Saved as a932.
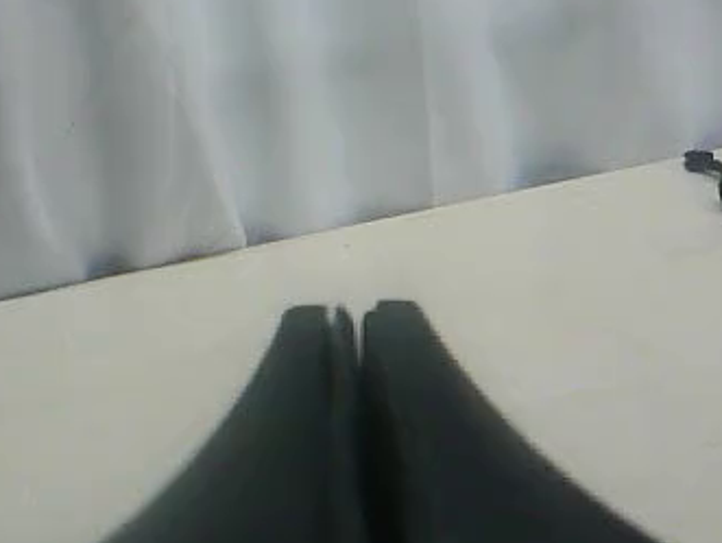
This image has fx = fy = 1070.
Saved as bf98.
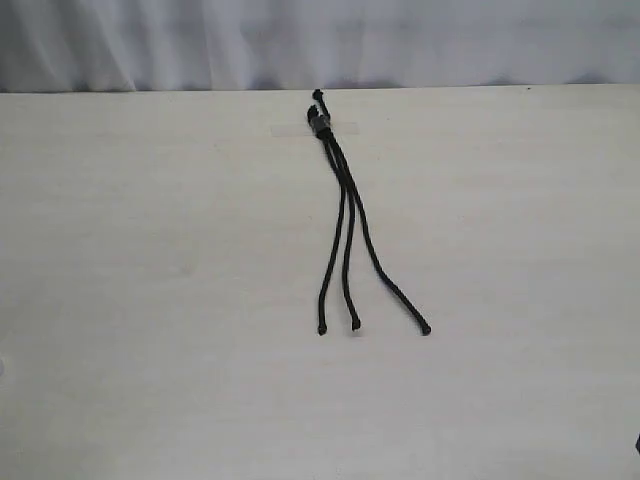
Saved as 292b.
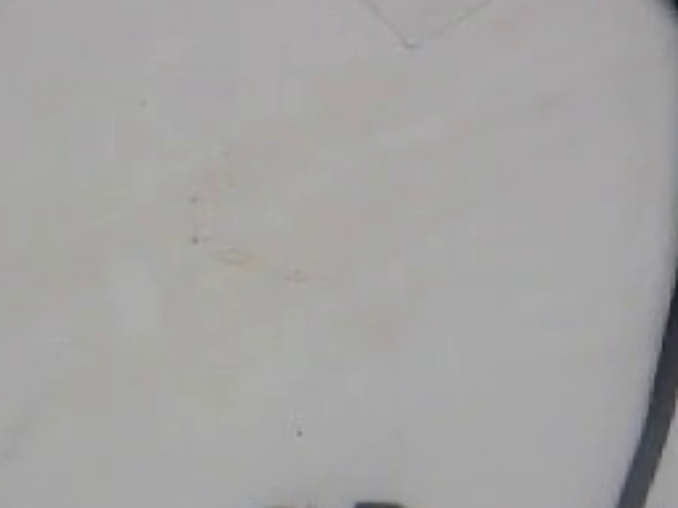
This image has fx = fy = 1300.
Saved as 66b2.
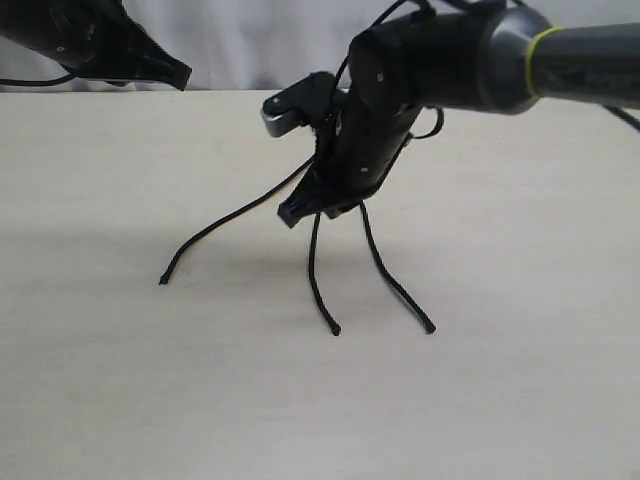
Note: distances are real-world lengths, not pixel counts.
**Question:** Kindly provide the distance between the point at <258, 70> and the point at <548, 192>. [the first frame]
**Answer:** Approximately 21.6 cm.

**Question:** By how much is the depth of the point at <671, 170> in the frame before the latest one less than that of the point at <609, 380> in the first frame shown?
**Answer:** 14.7 cm.

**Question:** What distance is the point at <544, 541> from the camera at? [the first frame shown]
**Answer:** Approximately 7.1 cm.

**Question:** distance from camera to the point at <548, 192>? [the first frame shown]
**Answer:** Approximately 73.3 cm.

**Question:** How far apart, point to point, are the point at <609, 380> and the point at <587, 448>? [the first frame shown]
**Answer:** Approximately 5.4 cm.

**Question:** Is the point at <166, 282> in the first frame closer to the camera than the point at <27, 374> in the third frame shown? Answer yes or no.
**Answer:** No.

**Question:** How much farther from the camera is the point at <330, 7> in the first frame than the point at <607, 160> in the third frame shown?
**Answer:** 27.2 cm.

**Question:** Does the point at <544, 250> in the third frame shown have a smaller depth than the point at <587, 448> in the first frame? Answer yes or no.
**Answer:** Yes.

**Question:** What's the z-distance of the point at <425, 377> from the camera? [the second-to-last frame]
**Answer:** Approximately 36.6 cm.

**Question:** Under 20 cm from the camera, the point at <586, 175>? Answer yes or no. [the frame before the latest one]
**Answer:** No.

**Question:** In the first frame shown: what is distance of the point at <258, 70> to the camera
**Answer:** Approximately 66.9 cm.

